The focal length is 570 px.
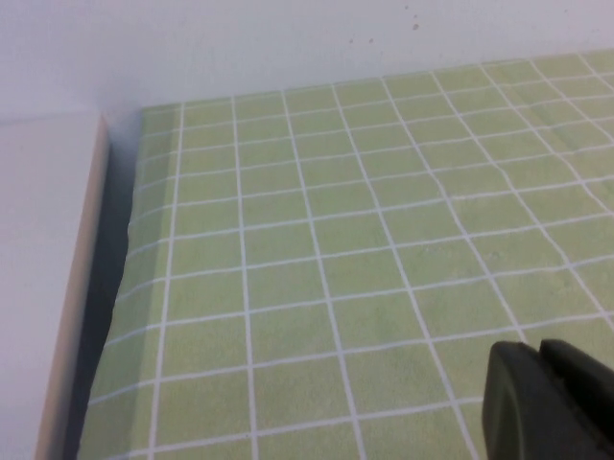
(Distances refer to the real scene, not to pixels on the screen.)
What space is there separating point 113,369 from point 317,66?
14.67 inches

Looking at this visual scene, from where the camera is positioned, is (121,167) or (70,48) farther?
(121,167)

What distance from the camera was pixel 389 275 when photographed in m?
0.361

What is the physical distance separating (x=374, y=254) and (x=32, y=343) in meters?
0.217

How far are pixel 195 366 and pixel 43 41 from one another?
0.381 m

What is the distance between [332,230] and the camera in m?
0.401

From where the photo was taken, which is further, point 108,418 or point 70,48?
point 70,48

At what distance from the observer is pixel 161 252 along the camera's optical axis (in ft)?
1.313

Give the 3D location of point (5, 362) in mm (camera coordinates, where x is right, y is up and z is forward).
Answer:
(-176, -76, 337)

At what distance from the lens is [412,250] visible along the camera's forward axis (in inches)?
14.84

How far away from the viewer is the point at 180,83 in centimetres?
57.8

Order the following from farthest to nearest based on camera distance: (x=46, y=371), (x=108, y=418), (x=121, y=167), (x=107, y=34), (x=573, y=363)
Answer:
(x=121, y=167), (x=107, y=34), (x=46, y=371), (x=108, y=418), (x=573, y=363)

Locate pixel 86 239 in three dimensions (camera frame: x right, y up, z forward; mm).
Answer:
(-168, -5, 439)

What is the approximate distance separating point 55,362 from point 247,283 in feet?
0.395

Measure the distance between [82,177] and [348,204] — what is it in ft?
0.772

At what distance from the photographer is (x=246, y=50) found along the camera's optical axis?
563mm

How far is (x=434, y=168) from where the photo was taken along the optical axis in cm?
45.1

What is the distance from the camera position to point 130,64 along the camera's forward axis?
22.09 inches

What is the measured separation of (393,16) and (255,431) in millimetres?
422

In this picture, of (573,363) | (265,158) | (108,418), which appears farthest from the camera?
(265,158)

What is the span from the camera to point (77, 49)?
54.6 centimetres

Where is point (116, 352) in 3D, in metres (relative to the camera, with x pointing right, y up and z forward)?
(-0.110, -0.069, 0.332)

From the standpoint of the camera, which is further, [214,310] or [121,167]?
[121,167]
